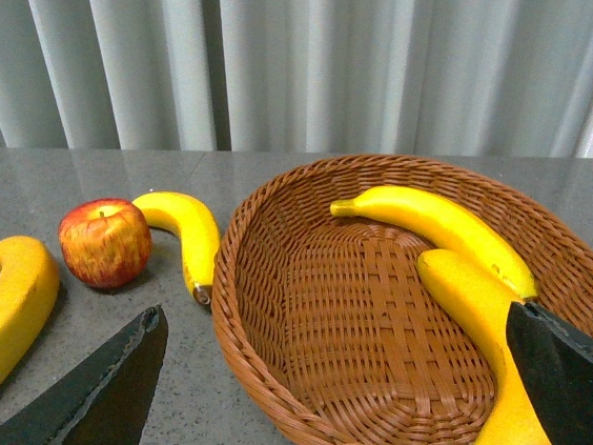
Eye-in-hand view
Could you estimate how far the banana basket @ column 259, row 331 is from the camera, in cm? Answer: 26.9 centimeters.
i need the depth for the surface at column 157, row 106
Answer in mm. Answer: 646 millimeters.
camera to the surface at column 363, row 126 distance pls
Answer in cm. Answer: 66.0 centimeters.
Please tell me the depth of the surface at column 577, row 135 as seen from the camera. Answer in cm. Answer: 61.5 centimeters.
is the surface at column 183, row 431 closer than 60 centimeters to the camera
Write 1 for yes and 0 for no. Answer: 1
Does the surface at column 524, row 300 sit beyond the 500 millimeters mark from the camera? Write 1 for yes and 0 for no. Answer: 0
